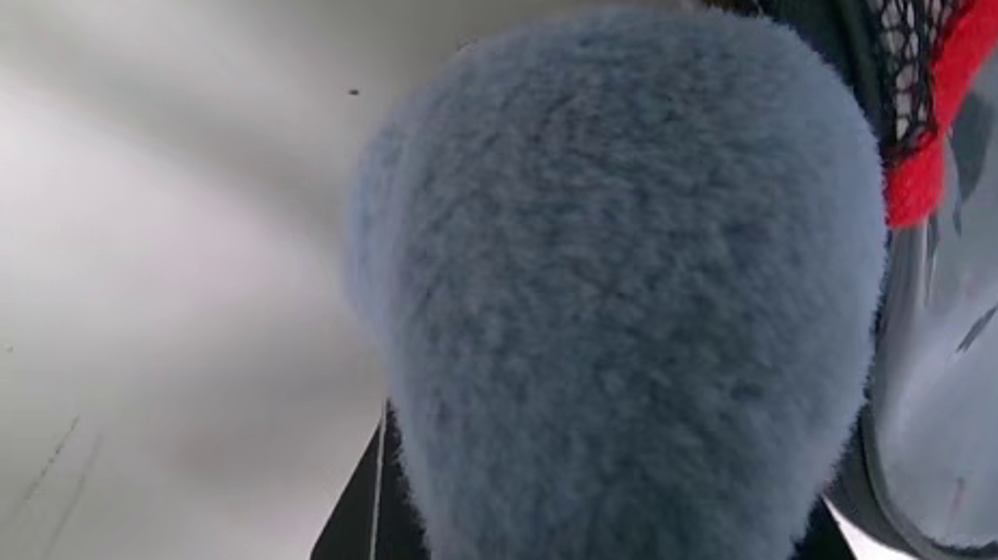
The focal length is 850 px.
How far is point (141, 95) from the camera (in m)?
0.109
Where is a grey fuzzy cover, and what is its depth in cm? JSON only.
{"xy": [621, 235], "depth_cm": 5.7}
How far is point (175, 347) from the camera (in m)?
0.125
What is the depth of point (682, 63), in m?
0.061
